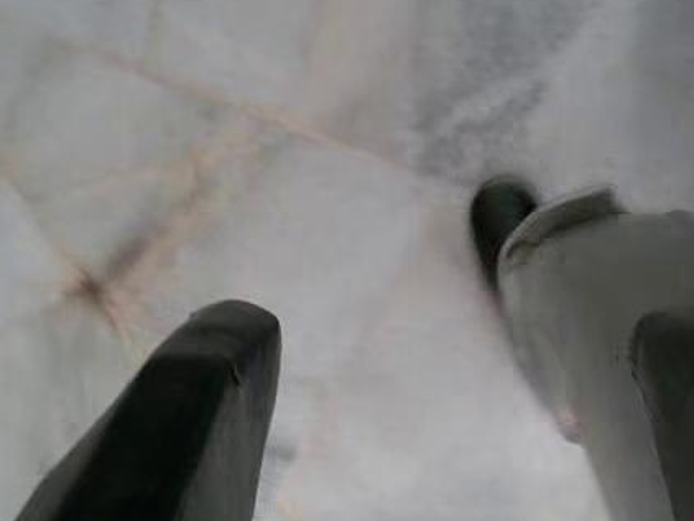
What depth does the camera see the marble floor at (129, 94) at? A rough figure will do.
63 cm
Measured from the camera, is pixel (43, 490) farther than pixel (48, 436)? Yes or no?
no
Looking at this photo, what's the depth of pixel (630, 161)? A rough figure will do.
57 cm
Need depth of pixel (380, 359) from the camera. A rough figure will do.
62 cm
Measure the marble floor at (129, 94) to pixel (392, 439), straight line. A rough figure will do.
40 cm
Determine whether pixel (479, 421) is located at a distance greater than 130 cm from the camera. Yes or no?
no
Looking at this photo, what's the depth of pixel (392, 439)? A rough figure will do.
63 cm
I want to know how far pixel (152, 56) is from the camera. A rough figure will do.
62 cm
